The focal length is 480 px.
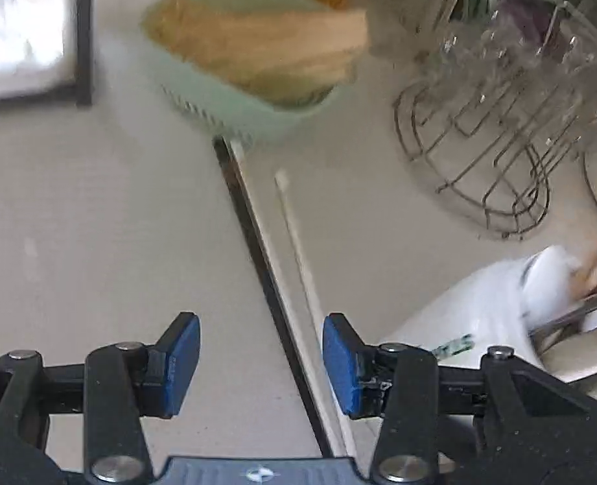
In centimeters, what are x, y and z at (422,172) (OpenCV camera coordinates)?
(9.9, -5.4, 37.4)

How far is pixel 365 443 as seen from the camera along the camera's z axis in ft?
0.828

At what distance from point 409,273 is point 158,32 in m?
0.229

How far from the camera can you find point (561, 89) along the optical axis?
1.211ft

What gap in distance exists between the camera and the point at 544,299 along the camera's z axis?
0.570ft

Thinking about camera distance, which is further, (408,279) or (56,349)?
(408,279)

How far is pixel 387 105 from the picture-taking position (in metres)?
0.402

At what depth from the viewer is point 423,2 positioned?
0.382m

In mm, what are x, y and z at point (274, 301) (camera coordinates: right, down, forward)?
(-14, 34, 279)

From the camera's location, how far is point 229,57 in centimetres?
29.1

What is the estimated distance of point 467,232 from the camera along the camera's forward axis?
14.15 inches

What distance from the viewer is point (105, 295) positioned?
0.814 feet

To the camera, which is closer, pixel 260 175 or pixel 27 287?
pixel 27 287

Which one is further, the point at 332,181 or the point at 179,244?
the point at 332,181

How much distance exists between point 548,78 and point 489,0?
0.092 meters

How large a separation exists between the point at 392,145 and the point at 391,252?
9.9 centimetres

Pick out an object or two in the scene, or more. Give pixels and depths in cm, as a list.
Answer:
- green basket [257, 116]: 27.8 cm
- white chopstick [303, 252]: 30.1 cm

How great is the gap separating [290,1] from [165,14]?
10.3 cm
